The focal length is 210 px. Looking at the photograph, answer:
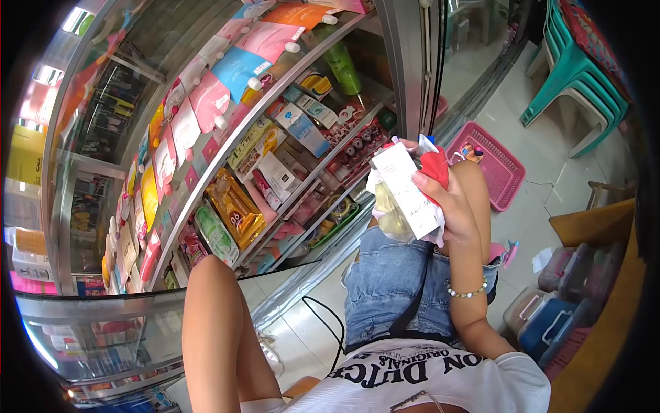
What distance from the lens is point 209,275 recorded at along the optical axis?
192mm

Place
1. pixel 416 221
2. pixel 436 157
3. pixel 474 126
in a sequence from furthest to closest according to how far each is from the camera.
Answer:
pixel 474 126 > pixel 416 221 > pixel 436 157

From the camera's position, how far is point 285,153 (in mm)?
473

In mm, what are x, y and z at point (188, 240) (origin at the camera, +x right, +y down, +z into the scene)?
(-373, 81, 465)

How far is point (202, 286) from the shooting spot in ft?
0.579

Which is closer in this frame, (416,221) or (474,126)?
(416,221)

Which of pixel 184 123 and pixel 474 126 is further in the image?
pixel 474 126

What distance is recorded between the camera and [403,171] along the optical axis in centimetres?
21.4

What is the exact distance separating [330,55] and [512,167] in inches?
30.34

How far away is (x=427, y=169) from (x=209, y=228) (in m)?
0.466

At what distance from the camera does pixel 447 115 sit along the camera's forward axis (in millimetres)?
701

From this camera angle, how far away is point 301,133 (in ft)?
1.003

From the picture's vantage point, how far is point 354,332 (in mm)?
392

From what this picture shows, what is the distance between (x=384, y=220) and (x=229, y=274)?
20.0cm

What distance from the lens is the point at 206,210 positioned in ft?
1.495

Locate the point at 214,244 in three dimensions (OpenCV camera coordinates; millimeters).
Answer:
(-274, 83, 446)

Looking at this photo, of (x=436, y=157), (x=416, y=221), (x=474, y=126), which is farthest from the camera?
(x=474, y=126)

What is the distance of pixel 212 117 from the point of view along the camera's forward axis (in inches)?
8.37

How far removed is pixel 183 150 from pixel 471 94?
1012 millimetres

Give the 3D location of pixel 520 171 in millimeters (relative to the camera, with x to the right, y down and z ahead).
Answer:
(711, -141, 533)

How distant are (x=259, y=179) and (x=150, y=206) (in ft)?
0.749

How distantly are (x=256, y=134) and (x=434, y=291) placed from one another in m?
0.502
